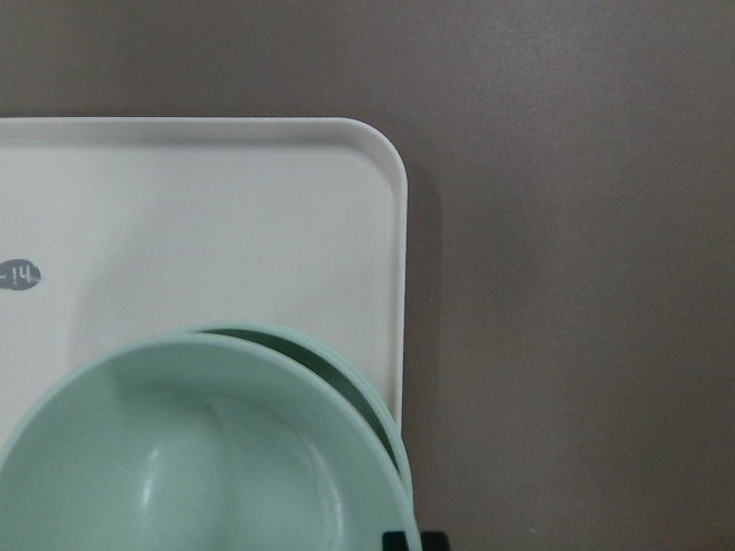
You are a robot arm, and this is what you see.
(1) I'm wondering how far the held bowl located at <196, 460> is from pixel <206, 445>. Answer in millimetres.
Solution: 7 millimetres.
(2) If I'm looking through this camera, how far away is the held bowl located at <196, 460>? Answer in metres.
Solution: 0.22 metres.
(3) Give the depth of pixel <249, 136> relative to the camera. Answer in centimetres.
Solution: 27 centimetres.
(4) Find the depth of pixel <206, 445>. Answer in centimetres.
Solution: 22 centimetres.
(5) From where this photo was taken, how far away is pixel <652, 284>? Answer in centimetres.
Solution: 25 centimetres.
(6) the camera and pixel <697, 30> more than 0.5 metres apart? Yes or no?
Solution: No.
